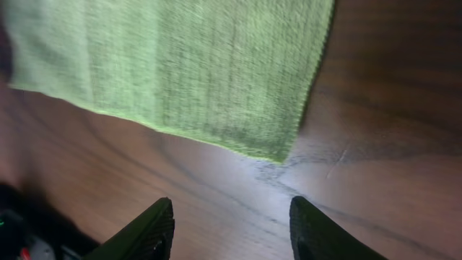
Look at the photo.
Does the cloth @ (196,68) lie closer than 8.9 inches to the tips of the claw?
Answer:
Yes
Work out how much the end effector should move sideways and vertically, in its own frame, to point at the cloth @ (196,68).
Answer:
Left 0.8 inches, then up 1.7 inches
